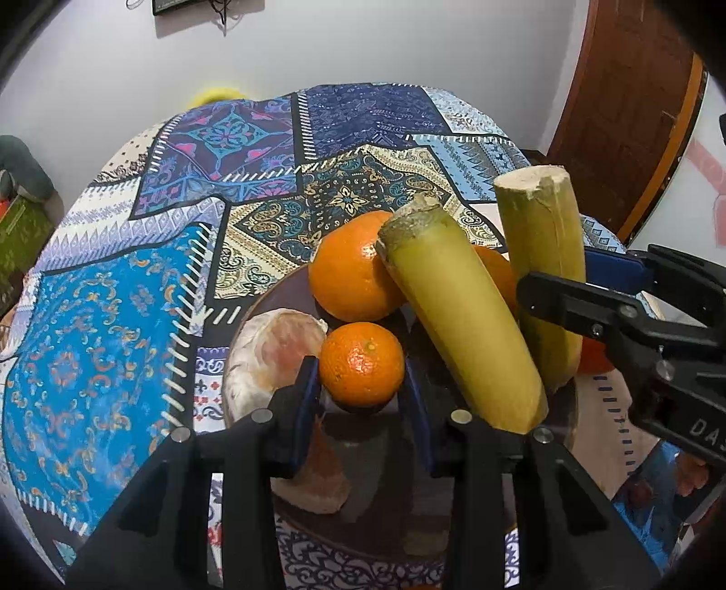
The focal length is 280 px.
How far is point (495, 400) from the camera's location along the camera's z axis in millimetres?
99

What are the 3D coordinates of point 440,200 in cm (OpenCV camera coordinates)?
(7.3, -8.9, 25.4)

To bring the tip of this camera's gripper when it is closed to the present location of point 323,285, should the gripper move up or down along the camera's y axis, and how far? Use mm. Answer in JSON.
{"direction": "up", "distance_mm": 38}

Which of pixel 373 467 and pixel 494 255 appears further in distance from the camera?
pixel 494 255

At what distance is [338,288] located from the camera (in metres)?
0.134

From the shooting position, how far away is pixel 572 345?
10.2 cm

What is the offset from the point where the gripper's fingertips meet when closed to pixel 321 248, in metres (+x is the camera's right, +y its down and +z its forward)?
(-0.021, -0.057, 0.007)

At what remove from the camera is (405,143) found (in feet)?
0.997

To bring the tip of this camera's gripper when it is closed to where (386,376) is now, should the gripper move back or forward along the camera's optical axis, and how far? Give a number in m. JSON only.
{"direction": "back", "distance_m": 0.028}

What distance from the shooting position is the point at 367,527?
84 mm

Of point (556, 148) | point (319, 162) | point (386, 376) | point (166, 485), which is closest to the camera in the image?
point (166, 485)

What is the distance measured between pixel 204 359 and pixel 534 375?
0.576 ft

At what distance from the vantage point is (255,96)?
84.6cm

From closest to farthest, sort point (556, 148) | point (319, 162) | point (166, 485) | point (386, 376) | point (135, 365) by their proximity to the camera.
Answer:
point (166, 485) → point (386, 376) → point (135, 365) → point (319, 162) → point (556, 148)

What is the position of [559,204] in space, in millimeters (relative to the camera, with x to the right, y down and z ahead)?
(70, -32, 80)

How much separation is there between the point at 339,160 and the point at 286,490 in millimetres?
292

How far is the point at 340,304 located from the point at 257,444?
0.084m

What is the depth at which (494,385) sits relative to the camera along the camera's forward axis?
0.326 ft

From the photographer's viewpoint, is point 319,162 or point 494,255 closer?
point 494,255

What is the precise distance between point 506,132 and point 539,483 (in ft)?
6.476

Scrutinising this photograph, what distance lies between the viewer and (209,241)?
20.4 cm

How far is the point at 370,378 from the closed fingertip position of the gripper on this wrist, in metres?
0.031

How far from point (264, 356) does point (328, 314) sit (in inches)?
2.25

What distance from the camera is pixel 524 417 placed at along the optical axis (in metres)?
0.099

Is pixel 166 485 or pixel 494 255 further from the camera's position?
pixel 494 255

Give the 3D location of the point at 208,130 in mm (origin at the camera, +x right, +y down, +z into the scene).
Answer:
(-210, -218, 287)

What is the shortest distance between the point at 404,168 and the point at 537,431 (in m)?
0.273
